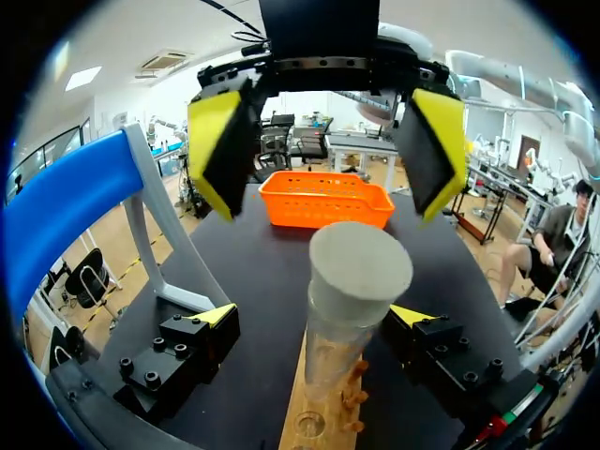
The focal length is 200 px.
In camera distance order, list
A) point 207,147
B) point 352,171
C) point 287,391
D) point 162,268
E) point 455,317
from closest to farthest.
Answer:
point 207,147 → point 287,391 → point 455,317 → point 162,268 → point 352,171

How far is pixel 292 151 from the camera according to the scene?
238.3 centimetres

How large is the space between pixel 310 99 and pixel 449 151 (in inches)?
203.69

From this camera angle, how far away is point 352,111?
4.14m

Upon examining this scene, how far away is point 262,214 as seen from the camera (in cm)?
50.0

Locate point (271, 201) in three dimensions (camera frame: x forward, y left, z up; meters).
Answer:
(0.408, 0.080, 0.070)

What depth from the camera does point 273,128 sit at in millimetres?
2059

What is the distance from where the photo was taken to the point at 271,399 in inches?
6.52

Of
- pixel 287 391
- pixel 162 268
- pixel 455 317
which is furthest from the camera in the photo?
pixel 162 268

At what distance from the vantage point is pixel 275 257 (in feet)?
1.21

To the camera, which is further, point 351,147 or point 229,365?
point 351,147

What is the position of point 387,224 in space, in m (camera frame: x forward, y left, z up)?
(0.470, -0.195, 0.025)

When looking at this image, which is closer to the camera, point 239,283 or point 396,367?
point 396,367

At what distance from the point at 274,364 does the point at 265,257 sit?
0.672 ft

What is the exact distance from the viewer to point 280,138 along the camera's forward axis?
201.9 centimetres

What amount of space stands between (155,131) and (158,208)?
2809 millimetres

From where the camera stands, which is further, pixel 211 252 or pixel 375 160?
pixel 375 160

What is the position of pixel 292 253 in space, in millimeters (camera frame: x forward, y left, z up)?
(380, 33, -36)

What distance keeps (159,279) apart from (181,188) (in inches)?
110.26

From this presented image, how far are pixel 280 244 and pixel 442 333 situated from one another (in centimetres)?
36.1

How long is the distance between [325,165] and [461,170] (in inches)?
138.35

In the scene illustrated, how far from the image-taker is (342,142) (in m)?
1.63

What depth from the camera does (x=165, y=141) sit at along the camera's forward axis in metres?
2.40
